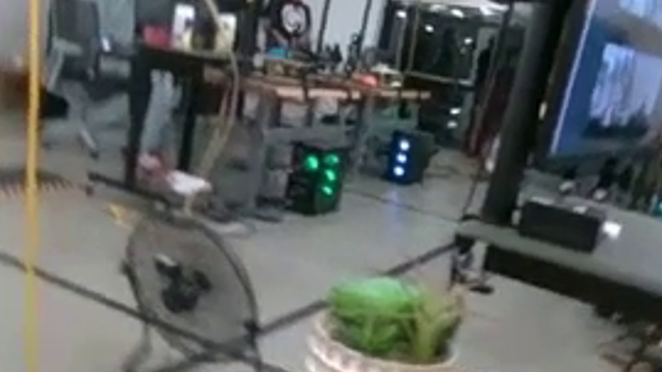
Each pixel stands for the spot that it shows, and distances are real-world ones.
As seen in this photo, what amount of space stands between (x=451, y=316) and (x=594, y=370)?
2955mm

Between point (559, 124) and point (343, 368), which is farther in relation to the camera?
point (559, 124)

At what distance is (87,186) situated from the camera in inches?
194.48

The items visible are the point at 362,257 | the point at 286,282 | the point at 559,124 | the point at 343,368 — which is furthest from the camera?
the point at 362,257

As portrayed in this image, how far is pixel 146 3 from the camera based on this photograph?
452.3 cm

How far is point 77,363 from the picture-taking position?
2.642 m

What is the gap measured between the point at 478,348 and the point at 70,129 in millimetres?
3667

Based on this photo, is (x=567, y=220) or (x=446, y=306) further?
(x=567, y=220)

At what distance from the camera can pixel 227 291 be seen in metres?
2.572

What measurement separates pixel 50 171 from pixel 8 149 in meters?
0.458

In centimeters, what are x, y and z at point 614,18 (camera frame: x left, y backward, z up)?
(-39.5, -115.0, 23.1)

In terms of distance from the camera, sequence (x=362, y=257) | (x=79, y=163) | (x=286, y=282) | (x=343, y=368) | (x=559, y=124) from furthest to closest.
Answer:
(x=79, y=163)
(x=362, y=257)
(x=286, y=282)
(x=559, y=124)
(x=343, y=368)

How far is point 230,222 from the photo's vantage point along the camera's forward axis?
4684mm

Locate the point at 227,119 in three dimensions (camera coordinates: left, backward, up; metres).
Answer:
(0.626, -4.847, 0.391)

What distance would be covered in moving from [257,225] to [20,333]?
2.081 m

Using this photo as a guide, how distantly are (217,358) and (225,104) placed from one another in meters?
2.395

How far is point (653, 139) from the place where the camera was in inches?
61.00

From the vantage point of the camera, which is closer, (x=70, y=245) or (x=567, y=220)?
(x=567, y=220)

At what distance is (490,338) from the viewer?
3544 millimetres

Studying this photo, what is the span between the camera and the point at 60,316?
298.0 cm

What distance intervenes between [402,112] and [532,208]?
4807 mm

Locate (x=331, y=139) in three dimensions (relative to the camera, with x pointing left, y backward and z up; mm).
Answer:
(5, -5489, 307)

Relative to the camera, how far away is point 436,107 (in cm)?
594.4
